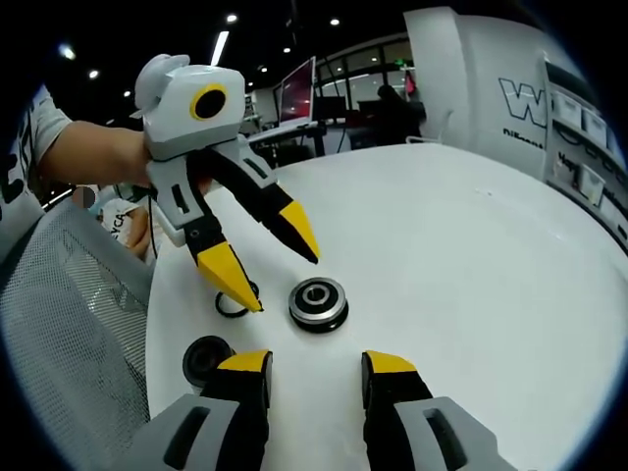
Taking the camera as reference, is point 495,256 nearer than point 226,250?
No

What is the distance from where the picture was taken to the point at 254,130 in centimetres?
327.6

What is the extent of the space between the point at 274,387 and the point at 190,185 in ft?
0.471

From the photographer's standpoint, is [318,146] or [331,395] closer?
[331,395]

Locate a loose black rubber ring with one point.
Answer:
(228,310)

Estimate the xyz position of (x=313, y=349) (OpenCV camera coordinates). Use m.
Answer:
(-0.002, 0.068, 0.132)

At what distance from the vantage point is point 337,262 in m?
0.203

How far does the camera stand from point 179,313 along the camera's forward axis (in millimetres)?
167

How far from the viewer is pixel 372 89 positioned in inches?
103.00

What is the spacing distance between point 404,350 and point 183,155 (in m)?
0.209

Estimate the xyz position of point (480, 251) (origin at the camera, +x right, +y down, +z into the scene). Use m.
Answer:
(0.189, 0.001, 0.185)

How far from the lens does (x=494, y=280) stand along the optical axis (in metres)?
0.149

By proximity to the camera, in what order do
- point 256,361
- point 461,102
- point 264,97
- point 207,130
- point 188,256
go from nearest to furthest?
point 256,361, point 207,130, point 188,256, point 461,102, point 264,97

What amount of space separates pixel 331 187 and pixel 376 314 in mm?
279

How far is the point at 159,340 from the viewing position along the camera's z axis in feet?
0.461

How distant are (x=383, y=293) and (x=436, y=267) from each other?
6.6 cm

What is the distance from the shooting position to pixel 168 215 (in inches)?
4.12

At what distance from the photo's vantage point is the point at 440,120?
159.7 centimetres
